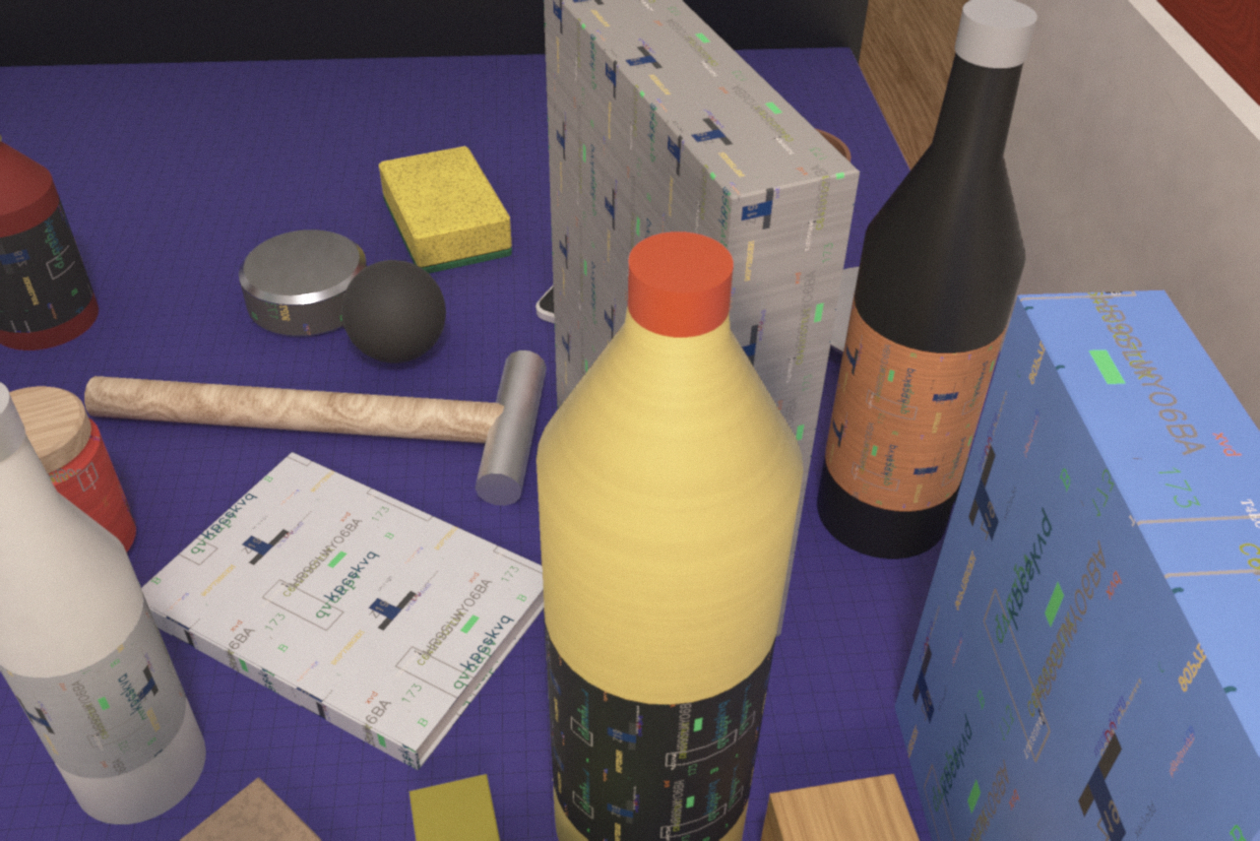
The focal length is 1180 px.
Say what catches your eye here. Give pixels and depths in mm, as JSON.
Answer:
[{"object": "book", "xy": [349, 605], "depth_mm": 615}, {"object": "can", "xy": [299, 282], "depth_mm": 787}]

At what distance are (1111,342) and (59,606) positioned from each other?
393 millimetres

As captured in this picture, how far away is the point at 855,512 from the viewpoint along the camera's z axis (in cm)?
65.1

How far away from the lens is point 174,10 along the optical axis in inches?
41.55

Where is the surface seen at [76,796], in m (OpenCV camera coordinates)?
(-0.251, 0.170, 0.535)

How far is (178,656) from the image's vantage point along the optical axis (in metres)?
0.61

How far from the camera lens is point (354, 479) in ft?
2.31

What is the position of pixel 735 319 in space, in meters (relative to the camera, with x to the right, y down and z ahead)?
(0.041, -0.039, 0.459)

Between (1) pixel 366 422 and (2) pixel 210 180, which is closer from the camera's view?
(1) pixel 366 422

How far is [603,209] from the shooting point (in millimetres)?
556

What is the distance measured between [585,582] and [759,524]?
60 millimetres

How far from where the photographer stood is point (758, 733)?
1.553 feet

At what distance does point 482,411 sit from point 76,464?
0.22 m

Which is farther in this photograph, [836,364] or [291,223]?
[291,223]

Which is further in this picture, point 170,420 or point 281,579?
point 170,420

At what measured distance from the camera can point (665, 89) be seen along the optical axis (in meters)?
0.48

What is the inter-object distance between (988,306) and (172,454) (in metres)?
0.48

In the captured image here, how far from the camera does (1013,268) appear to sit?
0.55 meters
